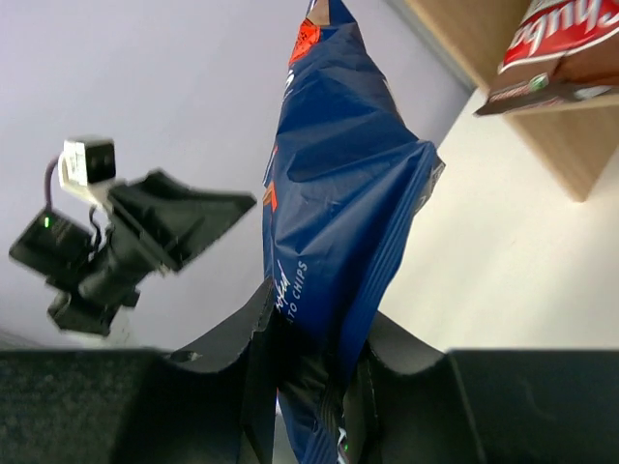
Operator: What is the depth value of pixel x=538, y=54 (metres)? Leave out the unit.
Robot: 0.36
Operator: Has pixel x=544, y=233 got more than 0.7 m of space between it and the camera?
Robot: No
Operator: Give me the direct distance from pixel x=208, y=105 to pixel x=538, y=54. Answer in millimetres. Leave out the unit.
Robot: 584
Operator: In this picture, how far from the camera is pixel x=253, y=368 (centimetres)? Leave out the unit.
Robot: 8
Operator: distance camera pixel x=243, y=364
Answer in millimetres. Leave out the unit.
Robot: 69
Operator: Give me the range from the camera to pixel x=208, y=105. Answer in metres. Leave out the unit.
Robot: 0.75
